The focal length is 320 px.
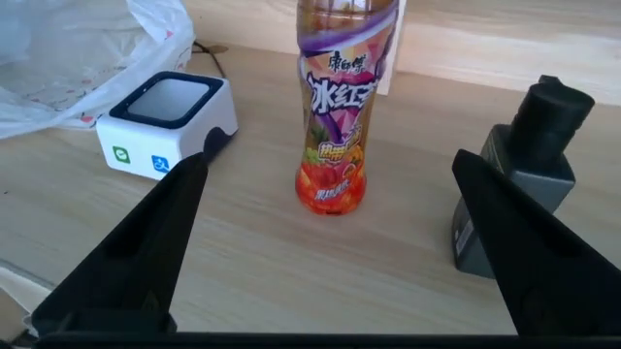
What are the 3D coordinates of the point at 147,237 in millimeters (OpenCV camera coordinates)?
(-41, 16, 80)

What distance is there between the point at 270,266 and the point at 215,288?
0.044 m

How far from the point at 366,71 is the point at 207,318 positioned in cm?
20.2

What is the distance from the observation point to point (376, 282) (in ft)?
0.811

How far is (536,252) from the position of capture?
0.080 m

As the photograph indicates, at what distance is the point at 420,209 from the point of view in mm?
301

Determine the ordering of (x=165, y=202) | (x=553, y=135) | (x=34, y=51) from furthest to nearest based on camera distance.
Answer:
(x=34, y=51) > (x=553, y=135) > (x=165, y=202)

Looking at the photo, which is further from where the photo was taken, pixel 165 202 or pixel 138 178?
pixel 138 178

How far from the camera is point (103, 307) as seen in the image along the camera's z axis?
0.062 metres

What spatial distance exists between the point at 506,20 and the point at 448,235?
0.359m

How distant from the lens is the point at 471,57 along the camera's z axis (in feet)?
1.631

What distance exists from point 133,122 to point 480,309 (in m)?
0.330

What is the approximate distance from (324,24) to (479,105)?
0.370m

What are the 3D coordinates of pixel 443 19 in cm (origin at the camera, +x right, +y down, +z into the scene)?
(20.8, -23.9, 48.3)

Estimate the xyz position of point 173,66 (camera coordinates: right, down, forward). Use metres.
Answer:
(-0.177, -0.143, 0.413)

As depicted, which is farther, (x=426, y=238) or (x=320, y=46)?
(x=426, y=238)

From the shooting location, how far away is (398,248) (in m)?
0.270

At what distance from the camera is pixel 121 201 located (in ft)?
0.980

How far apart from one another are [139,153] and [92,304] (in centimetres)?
26.1

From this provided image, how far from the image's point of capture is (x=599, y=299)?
65mm

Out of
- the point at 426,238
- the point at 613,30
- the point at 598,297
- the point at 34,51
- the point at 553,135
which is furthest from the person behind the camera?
the point at 34,51

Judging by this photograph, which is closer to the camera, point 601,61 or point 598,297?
point 598,297

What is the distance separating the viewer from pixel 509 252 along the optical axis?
89 mm
